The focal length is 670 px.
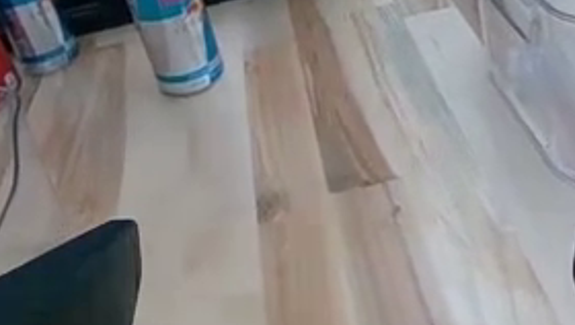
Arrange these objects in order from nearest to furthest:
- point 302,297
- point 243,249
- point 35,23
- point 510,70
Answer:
point 302,297, point 243,249, point 510,70, point 35,23

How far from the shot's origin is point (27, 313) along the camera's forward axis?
7.3cm

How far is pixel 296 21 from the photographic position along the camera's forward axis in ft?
1.85

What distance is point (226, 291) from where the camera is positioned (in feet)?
1.16

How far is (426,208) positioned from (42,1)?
367 mm

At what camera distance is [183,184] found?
0.43 metres

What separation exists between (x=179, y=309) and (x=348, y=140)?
0.15 m

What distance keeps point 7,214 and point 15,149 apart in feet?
0.25

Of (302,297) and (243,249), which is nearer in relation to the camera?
(302,297)

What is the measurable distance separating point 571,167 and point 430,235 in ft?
0.30

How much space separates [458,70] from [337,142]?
0.11m

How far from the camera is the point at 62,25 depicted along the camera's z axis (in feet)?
1.88

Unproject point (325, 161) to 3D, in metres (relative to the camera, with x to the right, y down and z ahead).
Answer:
(0.024, -0.001, 0.417)

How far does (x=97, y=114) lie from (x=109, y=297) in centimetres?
44.2

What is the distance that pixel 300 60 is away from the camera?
1.689 feet

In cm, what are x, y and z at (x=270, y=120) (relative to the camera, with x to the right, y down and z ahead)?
(-1.2, -2.9, 46.2)

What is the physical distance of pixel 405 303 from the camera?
0.32m

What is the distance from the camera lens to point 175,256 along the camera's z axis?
379 millimetres

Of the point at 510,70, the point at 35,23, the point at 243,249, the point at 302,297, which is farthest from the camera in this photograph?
the point at 35,23

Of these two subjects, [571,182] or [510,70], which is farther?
[510,70]

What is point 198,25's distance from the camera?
1.573 feet

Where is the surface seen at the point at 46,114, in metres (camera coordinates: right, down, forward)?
(-0.191, -0.038, 0.529)
